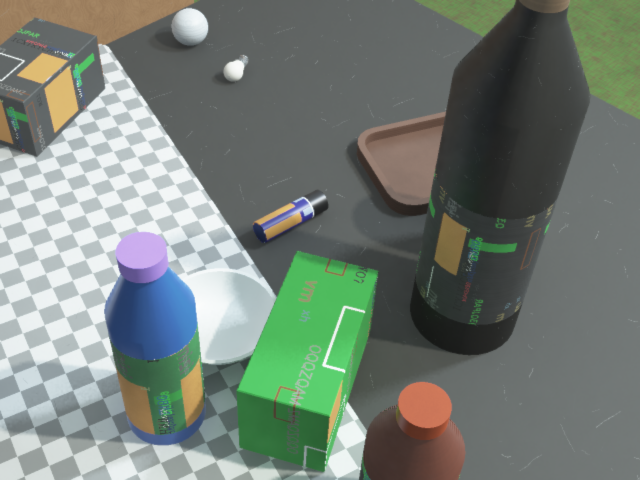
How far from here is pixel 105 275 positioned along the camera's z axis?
73.4 cm

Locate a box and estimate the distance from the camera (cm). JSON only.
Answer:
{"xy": [306, 361], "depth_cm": 59.2}

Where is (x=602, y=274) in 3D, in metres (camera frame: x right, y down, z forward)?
(0.247, 0.030, 0.763)

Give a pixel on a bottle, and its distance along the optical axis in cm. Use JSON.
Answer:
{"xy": [155, 343], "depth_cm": 53.9}

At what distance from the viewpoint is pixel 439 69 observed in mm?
961

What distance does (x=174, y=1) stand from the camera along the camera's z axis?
1390mm

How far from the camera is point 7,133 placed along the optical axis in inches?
32.45

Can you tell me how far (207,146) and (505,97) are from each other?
400 millimetres

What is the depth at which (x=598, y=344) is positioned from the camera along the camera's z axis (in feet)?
2.329

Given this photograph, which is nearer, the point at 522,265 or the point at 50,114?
the point at 522,265

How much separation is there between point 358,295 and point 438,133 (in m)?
0.302

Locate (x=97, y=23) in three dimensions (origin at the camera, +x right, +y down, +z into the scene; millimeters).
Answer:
(-332, -323, 1301)

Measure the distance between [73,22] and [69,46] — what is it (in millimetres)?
456

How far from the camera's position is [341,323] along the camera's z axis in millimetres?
615

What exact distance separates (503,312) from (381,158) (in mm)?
244

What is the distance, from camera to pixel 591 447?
25.36 inches

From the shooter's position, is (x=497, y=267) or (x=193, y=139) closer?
(x=497, y=267)

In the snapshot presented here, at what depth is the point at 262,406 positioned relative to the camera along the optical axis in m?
0.579
